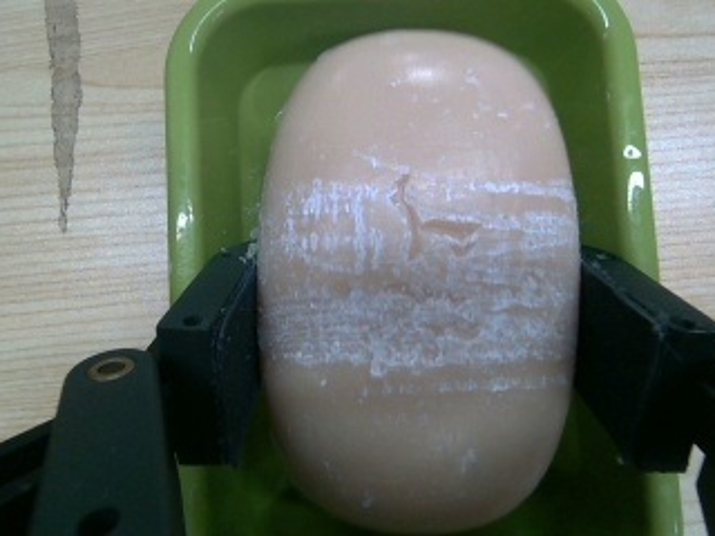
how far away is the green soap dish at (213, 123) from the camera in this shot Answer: 10.5 cm
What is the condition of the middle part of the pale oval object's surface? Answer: cracked and scuffed
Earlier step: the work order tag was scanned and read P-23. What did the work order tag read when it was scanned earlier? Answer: The work order tag read P-23.
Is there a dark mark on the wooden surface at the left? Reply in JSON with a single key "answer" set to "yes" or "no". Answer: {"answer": "yes"}
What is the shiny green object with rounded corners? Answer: a green tray
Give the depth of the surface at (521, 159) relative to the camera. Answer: 7.3 cm
